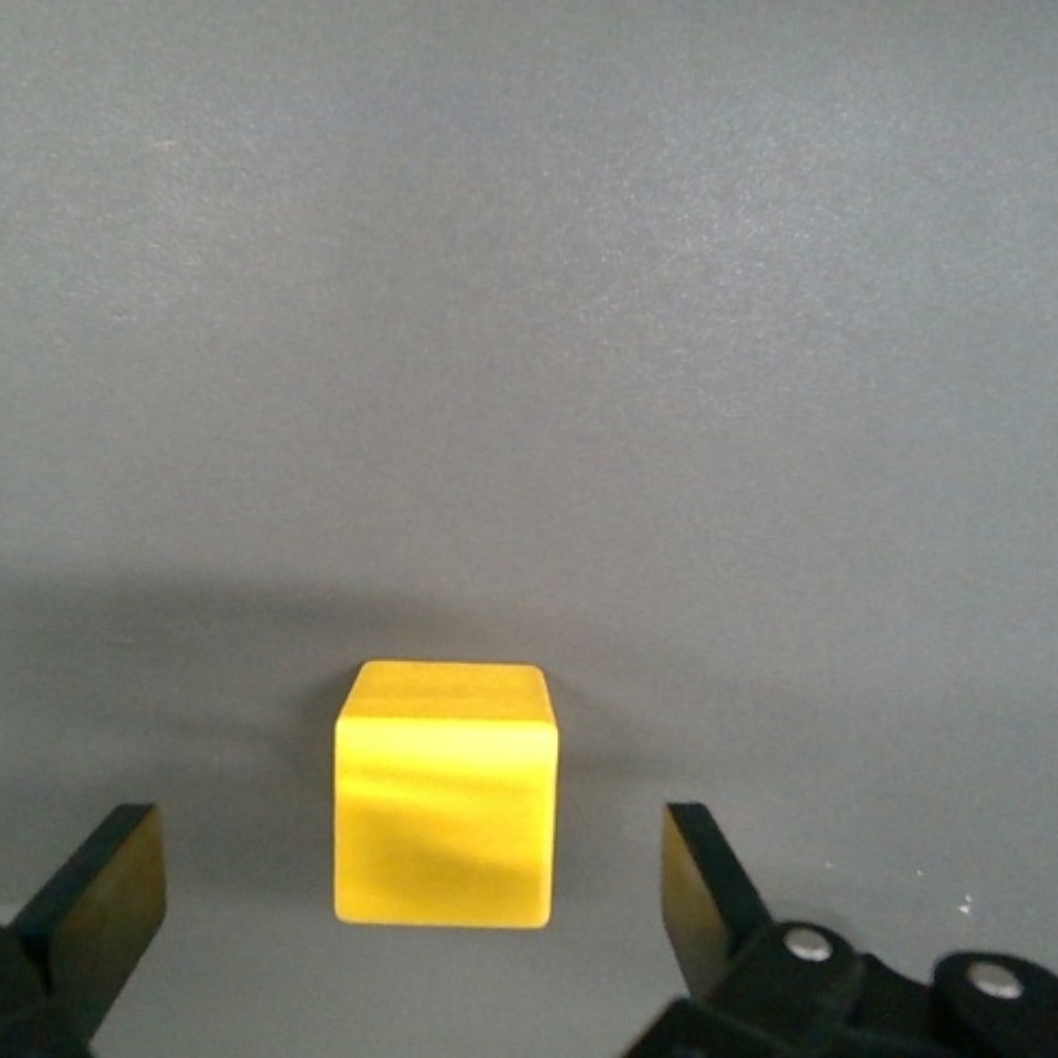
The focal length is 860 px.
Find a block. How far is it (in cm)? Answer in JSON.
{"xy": [446, 792], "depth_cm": 19.2}
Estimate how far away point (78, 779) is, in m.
0.244
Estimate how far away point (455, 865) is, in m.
0.194
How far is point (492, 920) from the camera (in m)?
0.196
